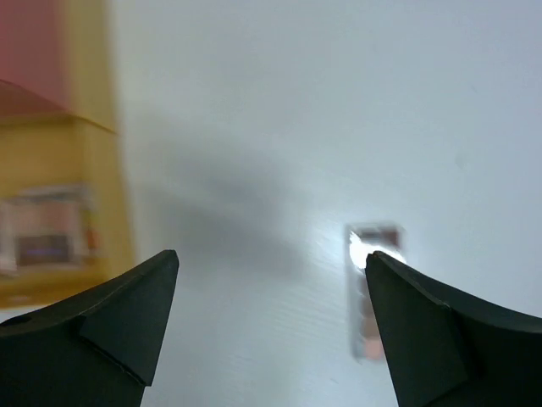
Q1. How far off is the spot at 96,158 from whoever took this picture (millimeters)? Roughly is fine. Number only.
A1. 282

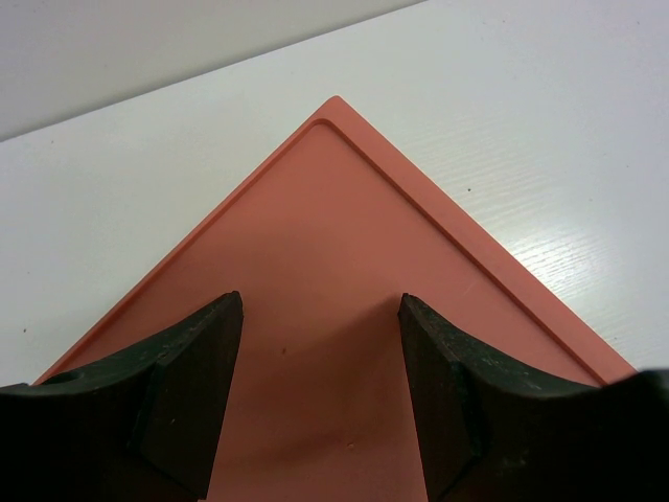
Q2. How far off is the spot at 546,358 from whoever took this picture (millimeters)? Roughly is fine. Number only.
A2. 151

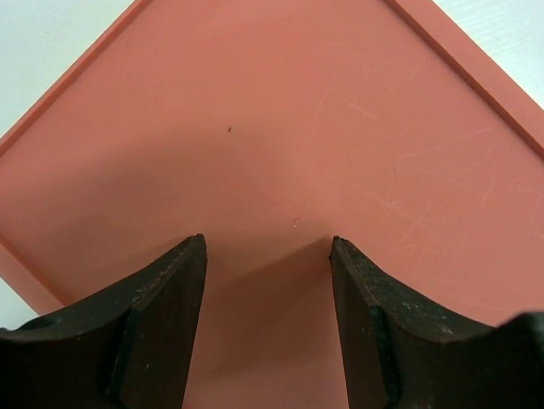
Q3. How far off is the spot at 42,184 from whoever took this picture (millimeters)? Roughly is fine. Number only.
A3. 154

